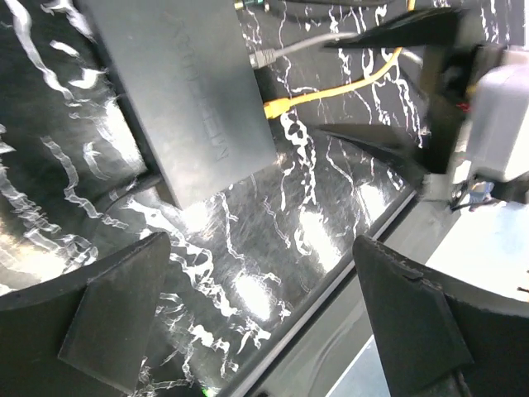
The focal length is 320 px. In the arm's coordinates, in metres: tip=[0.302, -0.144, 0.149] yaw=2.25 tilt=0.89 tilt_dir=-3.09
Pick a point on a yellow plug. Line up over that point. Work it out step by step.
Yellow plug: at (274, 107)
Where the gripper would land: (173, 203)
Error right in the picture ≈ 0.097 m
Error up in the picture ≈ 0.075 m
Picture right, in the arm's axes = (cos(yaw), sin(yaw)) = (cos(2.25), sin(2.25)) = (-0.628, 0.778)
Picture up, in the arm's axes = (-sin(yaw), cos(yaw)) = (-0.778, -0.628)
Move = error right × picture right + error up × picture up = 0.097 × (-0.628, 0.778) + 0.075 × (-0.778, -0.628) = (-0.119, 0.028) m
Target = tip + move = (0.302, -0.144) + (-0.119, 0.028) = (0.183, -0.116) m
Length of the move = √((-0.119)² + 0.028²) = 0.122 m
Lined up to begin with (within 0.02 m)? 0.122 ≥ 0.02, so no
